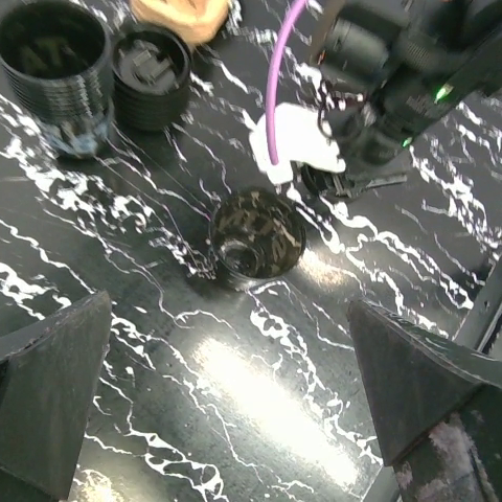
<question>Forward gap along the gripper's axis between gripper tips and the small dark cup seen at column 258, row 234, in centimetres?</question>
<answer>Approx. 22.7 centimetres.</answer>
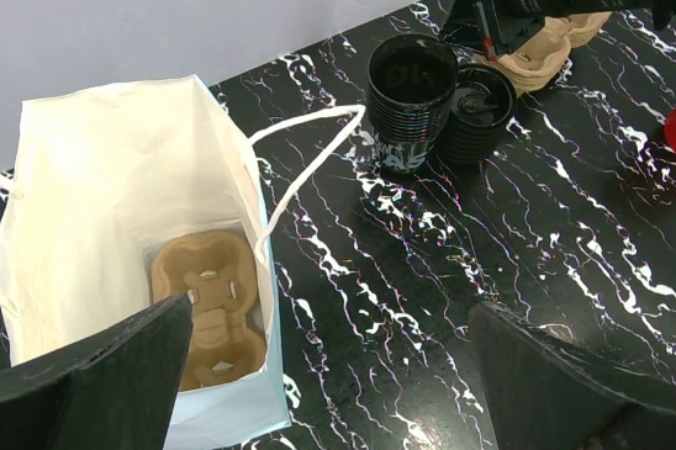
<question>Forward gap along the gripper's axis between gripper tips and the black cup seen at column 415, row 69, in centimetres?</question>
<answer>Approx. 39.7 centimetres.</answer>
